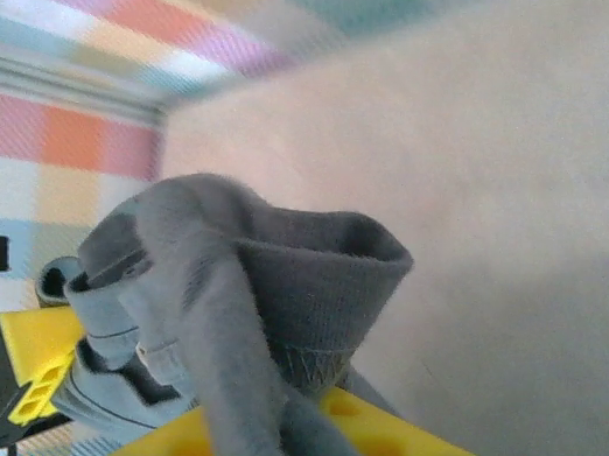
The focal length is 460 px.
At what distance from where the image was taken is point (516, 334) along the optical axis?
0.28 m

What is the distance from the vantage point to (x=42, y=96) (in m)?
0.64

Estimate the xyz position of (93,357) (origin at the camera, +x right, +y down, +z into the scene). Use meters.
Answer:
(-0.088, 0.054, 0.184)

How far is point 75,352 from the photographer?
0.612 feet

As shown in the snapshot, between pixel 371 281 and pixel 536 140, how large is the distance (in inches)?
9.49

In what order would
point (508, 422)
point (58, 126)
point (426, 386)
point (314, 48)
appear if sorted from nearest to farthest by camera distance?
point (508, 422) → point (426, 386) → point (314, 48) → point (58, 126)

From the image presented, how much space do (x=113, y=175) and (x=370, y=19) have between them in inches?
19.64

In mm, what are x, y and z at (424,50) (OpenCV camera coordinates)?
(90, -133, 348)

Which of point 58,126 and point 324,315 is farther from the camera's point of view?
point 58,126

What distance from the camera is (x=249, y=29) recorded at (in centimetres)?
43.1

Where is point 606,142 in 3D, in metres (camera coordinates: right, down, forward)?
(0.163, -0.046, 0.251)

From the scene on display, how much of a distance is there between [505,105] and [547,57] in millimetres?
34

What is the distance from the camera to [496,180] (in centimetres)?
29.6

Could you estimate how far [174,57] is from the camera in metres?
0.53

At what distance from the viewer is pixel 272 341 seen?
0.08 m

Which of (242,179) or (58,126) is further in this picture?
(58,126)

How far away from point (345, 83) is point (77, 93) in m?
0.45

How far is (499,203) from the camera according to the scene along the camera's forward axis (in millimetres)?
292

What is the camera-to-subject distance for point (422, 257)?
0.33 meters

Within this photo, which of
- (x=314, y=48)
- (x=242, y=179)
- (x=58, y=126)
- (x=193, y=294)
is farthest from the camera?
(x=58, y=126)

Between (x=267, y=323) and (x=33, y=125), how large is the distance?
0.69 metres

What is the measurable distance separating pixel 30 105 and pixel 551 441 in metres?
0.71

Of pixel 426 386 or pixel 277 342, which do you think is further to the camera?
pixel 426 386
